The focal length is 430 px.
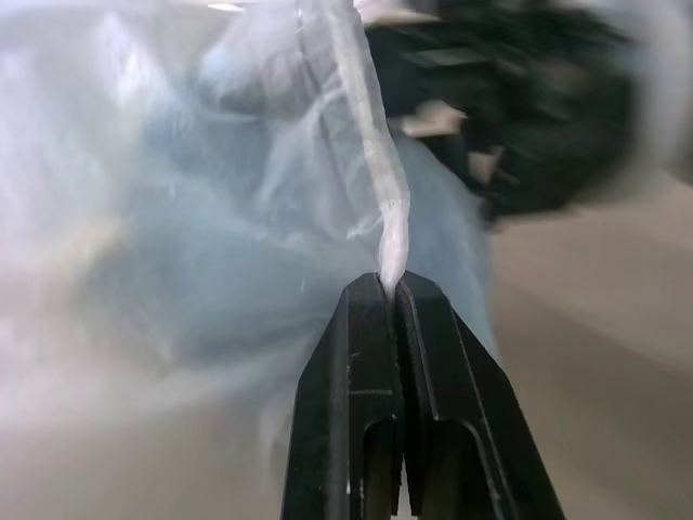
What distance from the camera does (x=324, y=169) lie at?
0.110m

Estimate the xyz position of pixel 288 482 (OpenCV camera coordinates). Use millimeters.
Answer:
(-7, 28, 55)

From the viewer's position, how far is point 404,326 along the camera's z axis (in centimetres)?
7.3

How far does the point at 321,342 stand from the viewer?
0.073 m

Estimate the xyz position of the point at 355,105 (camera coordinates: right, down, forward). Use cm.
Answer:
(0.2, -3.8, 10.2)

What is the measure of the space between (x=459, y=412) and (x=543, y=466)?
0.012 metres

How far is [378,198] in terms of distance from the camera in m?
0.098

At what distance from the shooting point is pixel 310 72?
11.0cm

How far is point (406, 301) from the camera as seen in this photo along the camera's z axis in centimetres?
7.7

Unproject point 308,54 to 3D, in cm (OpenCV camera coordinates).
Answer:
(-1.0, -5.5, 11.0)

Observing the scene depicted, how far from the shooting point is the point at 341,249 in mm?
107

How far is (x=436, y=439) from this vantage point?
0.192 ft

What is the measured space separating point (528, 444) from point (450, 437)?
0.034 feet

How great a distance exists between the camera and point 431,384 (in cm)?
6.1
